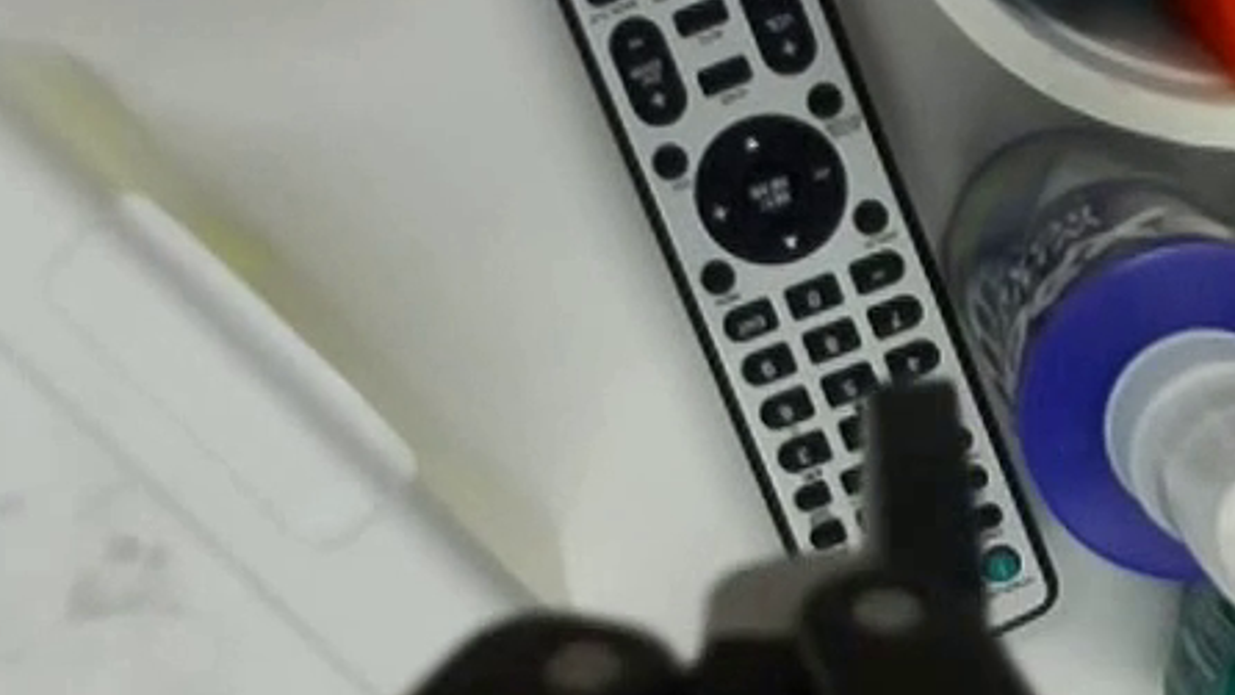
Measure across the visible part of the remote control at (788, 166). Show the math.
Physical size ≈ 5.1 cm
Edge pixels: (650, 221), (876, 132)
Size in the image = sqrt((876 - 650)^2 + (221 - 132)^2) = 243 px
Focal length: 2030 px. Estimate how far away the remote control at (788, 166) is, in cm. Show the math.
Depth = focal length * physical size / size in the image = 2030 * 5.1 / 243 = 42.6 cm
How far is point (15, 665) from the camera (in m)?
0.331
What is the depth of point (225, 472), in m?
0.322
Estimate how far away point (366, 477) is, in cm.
32.2
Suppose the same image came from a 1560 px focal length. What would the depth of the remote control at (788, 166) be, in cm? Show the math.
Depth = focal length * physical size / size in the image = 1560 * 5.1 / 243 = 32.7 cm
